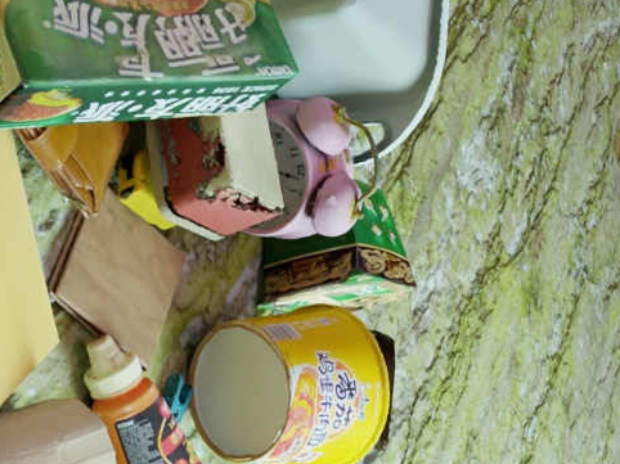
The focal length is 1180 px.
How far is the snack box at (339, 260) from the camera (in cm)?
105.9
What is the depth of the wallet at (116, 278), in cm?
87.5
